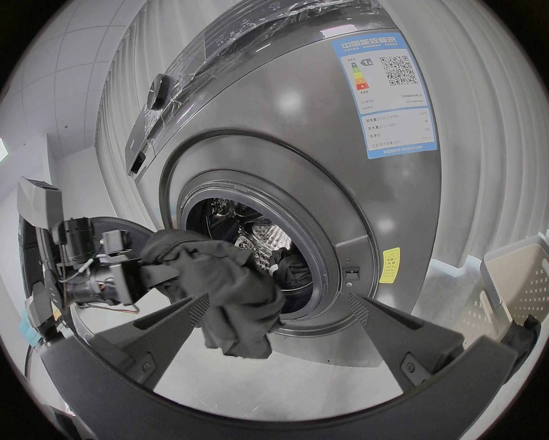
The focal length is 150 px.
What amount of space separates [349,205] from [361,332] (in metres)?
0.26

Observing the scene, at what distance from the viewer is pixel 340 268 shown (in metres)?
0.18

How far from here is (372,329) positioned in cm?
6.4

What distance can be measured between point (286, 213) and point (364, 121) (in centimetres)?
12.2

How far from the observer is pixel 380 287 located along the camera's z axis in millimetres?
159

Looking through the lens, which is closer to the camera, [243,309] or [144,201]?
[243,309]

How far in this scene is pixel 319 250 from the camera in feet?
0.58

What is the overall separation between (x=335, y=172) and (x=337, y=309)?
22.2 centimetres

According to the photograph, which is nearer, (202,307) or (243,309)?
(202,307)

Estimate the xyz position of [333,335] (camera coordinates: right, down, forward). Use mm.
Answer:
(123, 245, 254)

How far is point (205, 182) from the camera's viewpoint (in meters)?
0.21

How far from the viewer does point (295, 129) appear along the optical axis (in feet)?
0.40

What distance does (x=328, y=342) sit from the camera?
0.28 metres

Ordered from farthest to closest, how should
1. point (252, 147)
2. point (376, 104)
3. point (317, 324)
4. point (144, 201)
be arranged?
point (144, 201), point (317, 324), point (252, 147), point (376, 104)

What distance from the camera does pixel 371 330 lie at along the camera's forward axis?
0.07m

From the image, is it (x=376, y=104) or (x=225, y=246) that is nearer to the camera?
(x=376, y=104)

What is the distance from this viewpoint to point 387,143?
96mm

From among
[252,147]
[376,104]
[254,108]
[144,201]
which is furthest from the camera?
[144,201]

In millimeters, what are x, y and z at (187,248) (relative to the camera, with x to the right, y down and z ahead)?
(-99, 32, 151)

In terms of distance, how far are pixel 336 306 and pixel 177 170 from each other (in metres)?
0.35

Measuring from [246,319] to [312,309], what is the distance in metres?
0.14

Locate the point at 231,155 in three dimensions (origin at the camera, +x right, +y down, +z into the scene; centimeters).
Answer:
(-5.3, -7.8, 16.9)

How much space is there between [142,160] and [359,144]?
392mm
